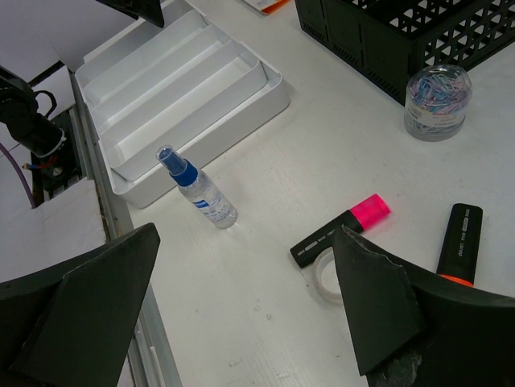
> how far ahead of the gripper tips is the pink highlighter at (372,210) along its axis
The pink highlighter at (372,210): 4.1 in.
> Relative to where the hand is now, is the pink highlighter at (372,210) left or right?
Right.
